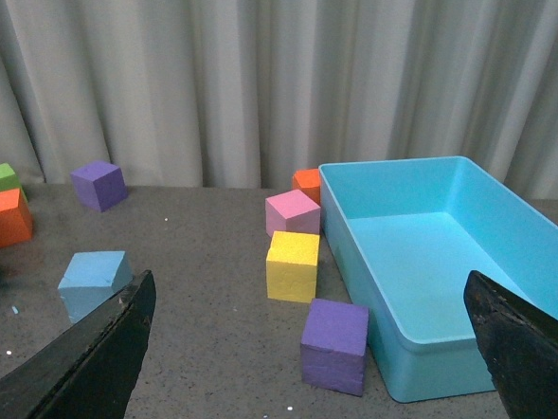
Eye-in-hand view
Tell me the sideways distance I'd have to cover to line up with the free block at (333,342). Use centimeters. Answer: right by 4.7 cm
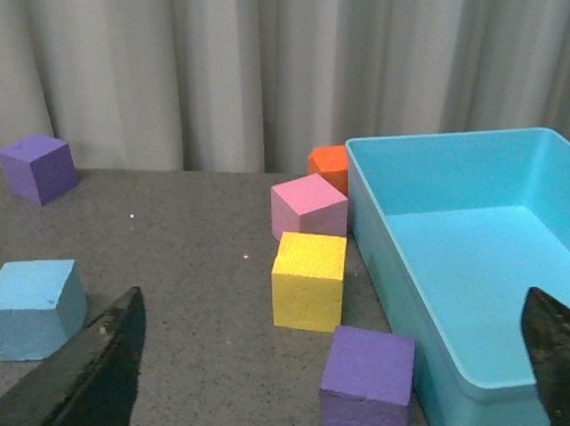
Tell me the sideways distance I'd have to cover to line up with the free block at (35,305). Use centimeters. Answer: left by 20.1 cm
